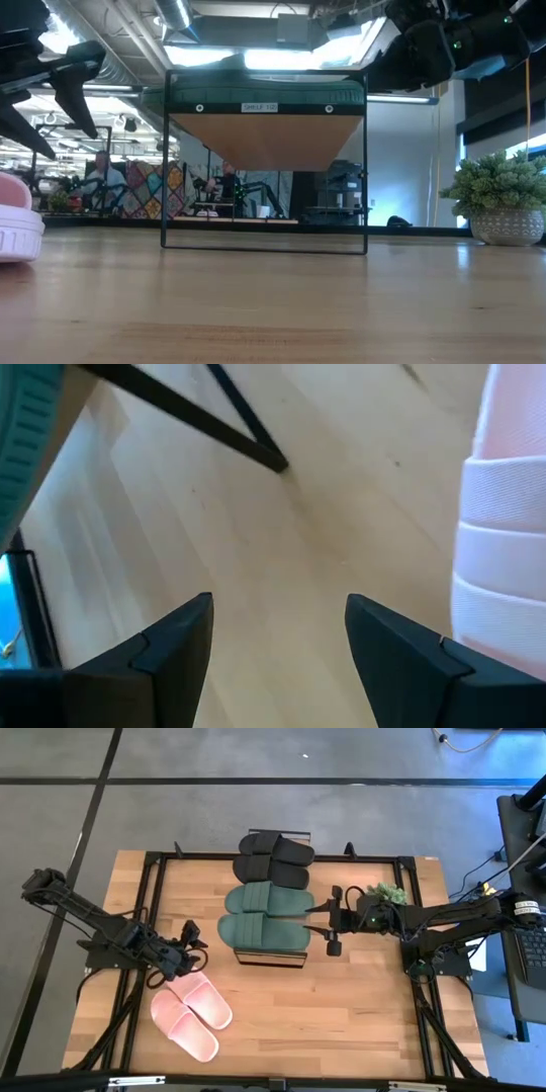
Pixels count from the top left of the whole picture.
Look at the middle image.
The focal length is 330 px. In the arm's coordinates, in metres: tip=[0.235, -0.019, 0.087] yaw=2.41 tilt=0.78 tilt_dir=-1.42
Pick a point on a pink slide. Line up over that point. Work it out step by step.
Pink slide: at (519, 516)
Spot straight below the gripper: (378, 599)
Error right in the picture ≈ 0.065 m
Error up in the picture ≈ 0.030 m
Picture right, in the arm's axes = (cos(yaw), sin(yaw)) = (cos(2.41), sin(2.41)) = (-0.744, 0.668)
Picture up, in the arm's axes = (-sin(yaw), cos(yaw)) = (-0.668, -0.744)
Move = error right × picture right + error up × picture up = 0.065 × (-0.744, 0.668) + 0.030 × (-0.668, -0.744) = (-0.068, 0.021) m
New position = tip + move = (0.235, -0.019) + (-0.068, 0.021) = (0.167, 0.002) m
Distance to move = √((-0.068)² + 0.021²) = 0.071 m
Lined up before moving (within 0.02 m)? 0.071 ≥ 0.02, so no
